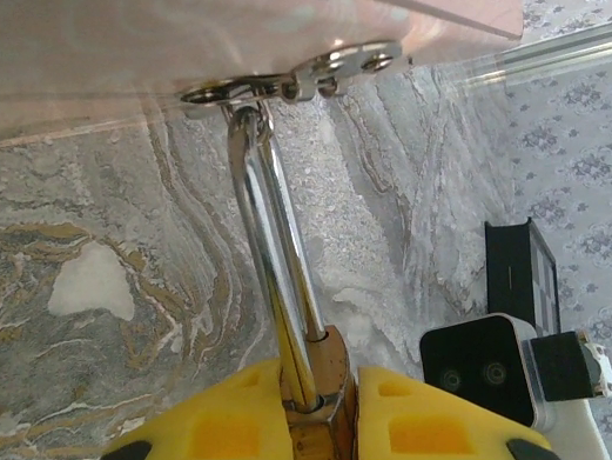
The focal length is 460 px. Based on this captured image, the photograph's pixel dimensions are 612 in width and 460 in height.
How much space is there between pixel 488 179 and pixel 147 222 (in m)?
0.430

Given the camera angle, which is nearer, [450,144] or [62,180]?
[62,180]

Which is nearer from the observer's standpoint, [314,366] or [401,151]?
[314,366]

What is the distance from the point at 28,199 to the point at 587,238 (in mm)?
703

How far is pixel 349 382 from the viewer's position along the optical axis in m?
0.082

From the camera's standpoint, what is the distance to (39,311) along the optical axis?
0.100 meters

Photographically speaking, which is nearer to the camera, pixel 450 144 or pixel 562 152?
pixel 450 144

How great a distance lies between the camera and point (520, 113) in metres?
0.724

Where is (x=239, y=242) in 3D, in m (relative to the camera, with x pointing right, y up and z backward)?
(-0.022, -0.004, -0.154)

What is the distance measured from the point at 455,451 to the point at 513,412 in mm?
114

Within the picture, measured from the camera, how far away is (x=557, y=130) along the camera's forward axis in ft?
2.252

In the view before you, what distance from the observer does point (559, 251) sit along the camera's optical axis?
0.650 metres

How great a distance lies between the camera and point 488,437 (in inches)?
2.45

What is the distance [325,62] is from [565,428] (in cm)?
15.1

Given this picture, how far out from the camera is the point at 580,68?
0.684 metres

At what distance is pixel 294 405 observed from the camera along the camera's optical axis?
0.254 feet

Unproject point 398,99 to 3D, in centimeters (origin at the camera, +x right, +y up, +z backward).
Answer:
(5.8, 8.2, -28.6)
